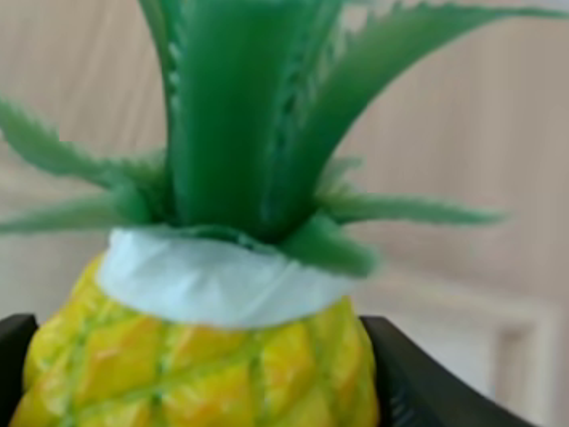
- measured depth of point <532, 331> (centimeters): 21.8
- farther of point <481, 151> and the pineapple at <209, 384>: point <481, 151>
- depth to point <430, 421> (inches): 3.2
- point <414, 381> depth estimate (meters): 0.091
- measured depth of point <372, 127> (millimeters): 255
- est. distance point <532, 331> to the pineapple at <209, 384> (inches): 6.4
